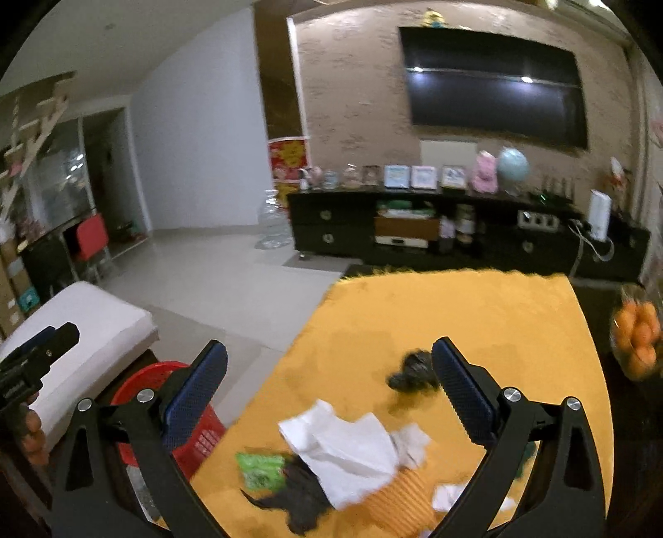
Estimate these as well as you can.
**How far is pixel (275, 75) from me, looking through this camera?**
4.8 feet.

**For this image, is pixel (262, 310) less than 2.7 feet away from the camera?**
No.

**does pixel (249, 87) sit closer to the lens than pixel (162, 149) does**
Yes.

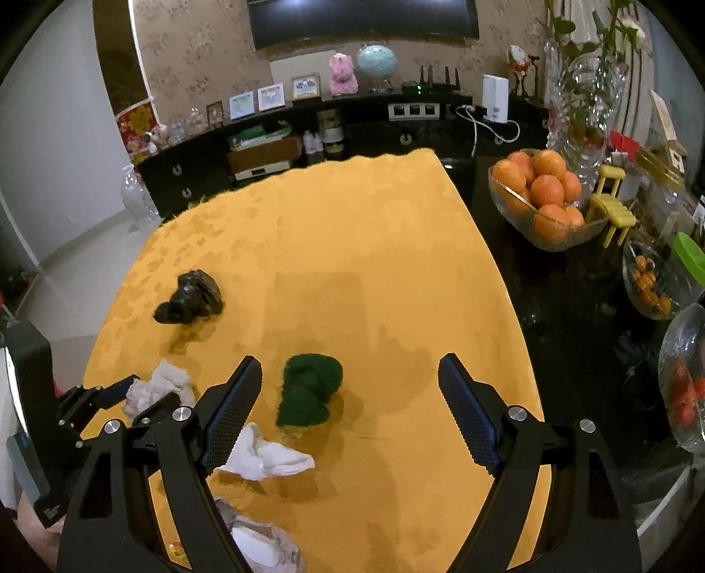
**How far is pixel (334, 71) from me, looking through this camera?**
2.9 feet.

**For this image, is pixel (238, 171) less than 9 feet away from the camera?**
Yes.

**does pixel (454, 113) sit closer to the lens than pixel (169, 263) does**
No.

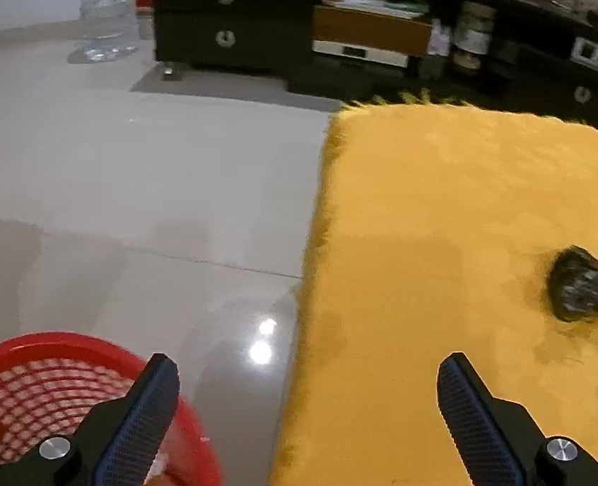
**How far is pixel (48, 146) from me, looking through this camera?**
3.6 feet.

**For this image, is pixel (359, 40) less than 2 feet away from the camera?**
No.

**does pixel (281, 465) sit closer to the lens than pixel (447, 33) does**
Yes.

